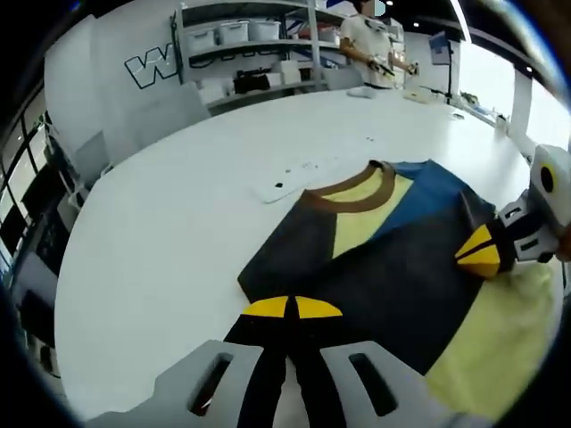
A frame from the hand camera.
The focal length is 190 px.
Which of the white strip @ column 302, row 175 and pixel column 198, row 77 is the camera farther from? pixel column 198, row 77
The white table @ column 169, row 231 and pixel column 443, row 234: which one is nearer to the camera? pixel column 443, row 234
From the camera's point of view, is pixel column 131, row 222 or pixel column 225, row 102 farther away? pixel column 225, row 102
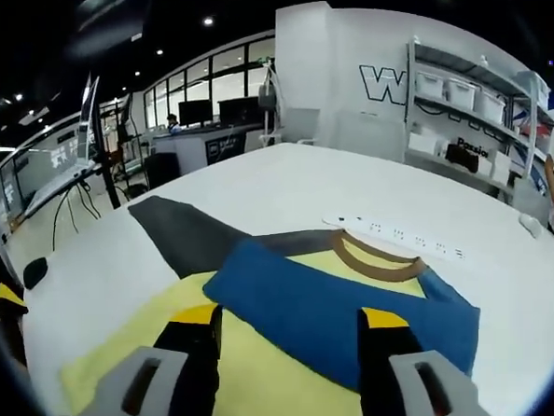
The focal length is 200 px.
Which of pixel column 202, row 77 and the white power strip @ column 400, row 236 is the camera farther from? pixel column 202, row 77
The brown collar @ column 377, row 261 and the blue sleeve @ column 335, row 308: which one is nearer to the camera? blue sleeve
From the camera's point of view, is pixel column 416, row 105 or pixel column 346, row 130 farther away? pixel column 416, row 105
